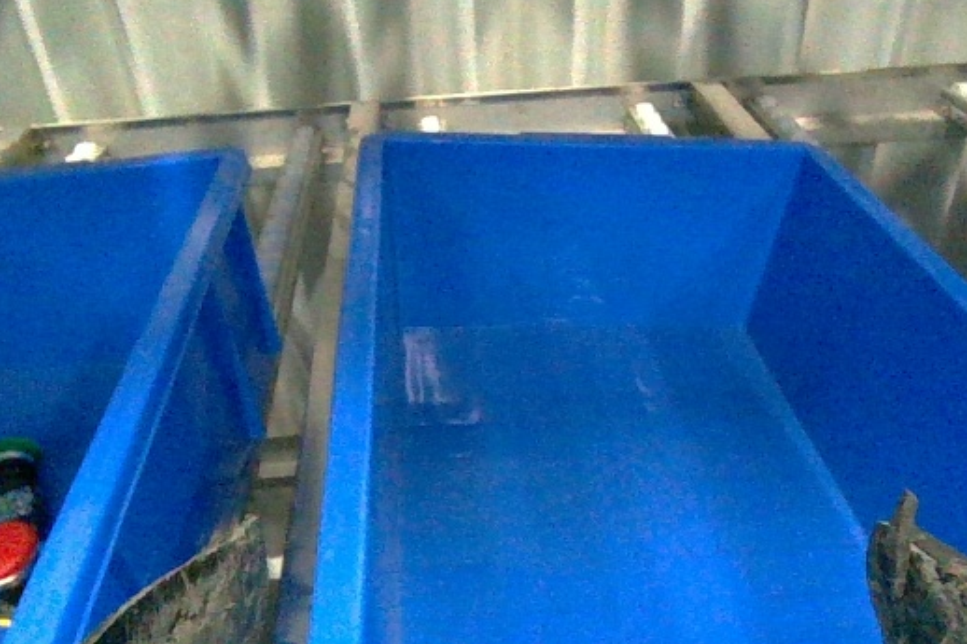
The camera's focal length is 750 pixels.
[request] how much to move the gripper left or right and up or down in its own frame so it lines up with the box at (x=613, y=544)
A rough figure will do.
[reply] right by 0.06 m; down by 0.27 m
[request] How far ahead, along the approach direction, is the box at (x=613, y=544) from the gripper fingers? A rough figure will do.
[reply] 0.29 m
